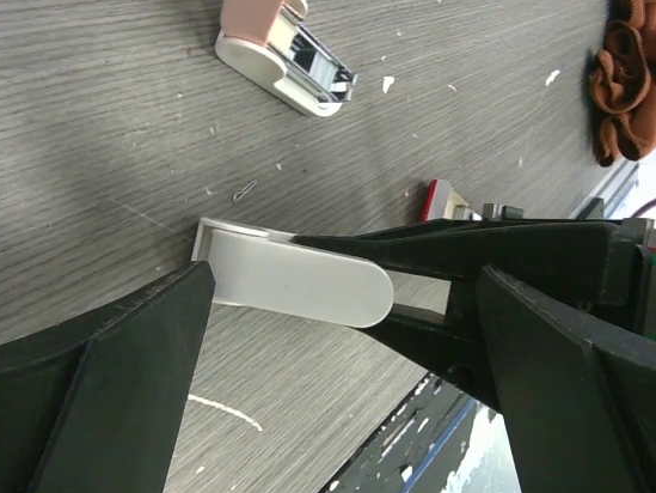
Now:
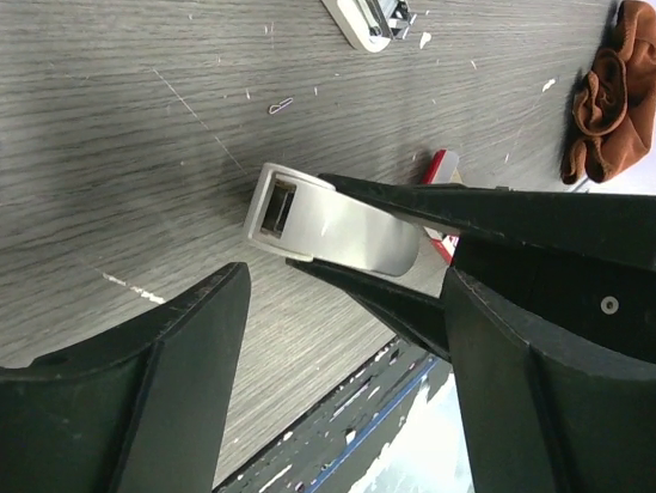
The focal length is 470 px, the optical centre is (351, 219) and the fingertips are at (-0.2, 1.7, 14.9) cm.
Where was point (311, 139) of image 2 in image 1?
[285, 210]
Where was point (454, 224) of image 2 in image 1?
[416, 271]
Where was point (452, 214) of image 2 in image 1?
[413, 262]
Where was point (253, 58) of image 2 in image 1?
[206, 158]
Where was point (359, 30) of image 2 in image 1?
[306, 102]
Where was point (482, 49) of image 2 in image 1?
[458, 70]
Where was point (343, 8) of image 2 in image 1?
[283, 89]
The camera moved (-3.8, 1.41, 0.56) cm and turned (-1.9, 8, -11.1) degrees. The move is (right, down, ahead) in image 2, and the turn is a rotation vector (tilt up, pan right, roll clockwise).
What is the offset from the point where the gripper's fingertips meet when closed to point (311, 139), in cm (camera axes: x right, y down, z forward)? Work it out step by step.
Match in image 1: (285, 210)
Lens distortion: small
With the camera's turn undone = (285, 210) rotated by (1.9, -8, 11.1) degrees = (221, 175)
Disparity in x = 221 - 311 = -90 px
Pixels from centre = 221 - 351 = -130 px
Depth = (focal length * move right - pixels from centre * move ahead) / disparity = (470 * (-3.8) - (-130) * 0.56) / (-90) = (-1786 - (-72.8)) / (-90) = -1713.2 / (-90) = 19.0 cm
Right of the camera = (x - centre x) * depth / focal length = (311 - 351) * 19.0 / 470 = -1.6 cm
Down from the camera = (y - centre y) * depth / focal length = (139 - 219) * 19.0 / 470 = -3.2 cm
Offset = (right, down, depth) - fingertips = (-1.6, -3.2, 19.0) - (-0.2, 1.7, 14.9) = (-1.4, -4.9, 4.1) cm
Would closing now pinch that exact spot? no
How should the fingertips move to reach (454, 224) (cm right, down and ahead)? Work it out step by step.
Match in image 1: (416, 271)
Lens distortion: small
With the camera's turn undone = (416, 271) rotated by (1.9, -8, 11.1) degrees = (341, 260)
Disparity in x = 341 - 454 = -113 px
Pixels from centre = 341 - 351 = -10 px
Depth = (focal length * move right - pixels from centre * move ahead) / disparity = (470 * (-3.8) - (-10) * 0.56) / (-113) = (-1786 - (-5.6)) / (-113) = -1780.4 / (-113) = 15.8 cm
Right of the camera = (x - centre x) * depth / focal length = (454 - 351) * 15.8 / 470 = 3.5 cm
Down from the camera = (y - centre y) * depth / focal length = (224 - 219) * 15.8 / 470 = 0.2 cm
Offset = (right, down, depth) - fingertips = (3.5, 0.2, 15.8) - (-0.2, 1.7, 14.9) = (3.7, -1.5, 0.9) cm
Would closing now pinch that exact spot? no
